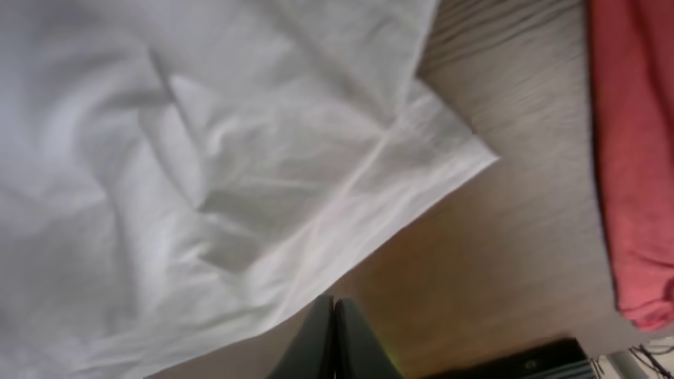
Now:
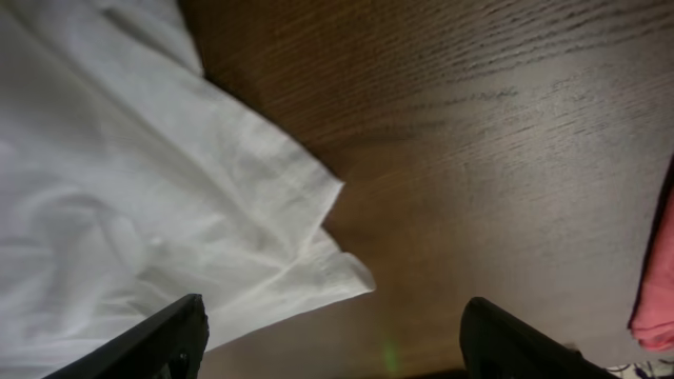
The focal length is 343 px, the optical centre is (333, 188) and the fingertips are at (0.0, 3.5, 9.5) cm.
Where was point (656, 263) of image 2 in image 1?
[617, 242]
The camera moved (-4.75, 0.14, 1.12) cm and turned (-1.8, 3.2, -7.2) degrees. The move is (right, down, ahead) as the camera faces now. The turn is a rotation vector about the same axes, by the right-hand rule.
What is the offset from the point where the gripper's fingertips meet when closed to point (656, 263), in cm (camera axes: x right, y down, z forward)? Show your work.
Match in image 1: (617, 242)
Lens distortion: small
Without the rotation = (617, 242) rotated by (1.8, -3.2, 7.2) degrees = (577, 261)
Disparity in x = 577 − 656 = -79 px
Pixels from centre = 577 − 333 = 244 px
Depth = (focal length × move right − pixels from centre × move ahead) ÷ disparity = (343 × (-4.75) − 244 × 1.12) ÷ (-79) = (-1629.25 − 273.28) ÷ (-79) = -1902.53 ÷ (-79) = 24.1 cm
Right of the camera ≈ 23.0 cm
Down from the camera ≈ 5.4 cm
Offset = (right, down, depth) − fingertips = (23.0, 5.4, 24.1) − (0.0, 3.5, 9.5) = (23.0, 1.9, 14.6) cm
Between the fingers? no
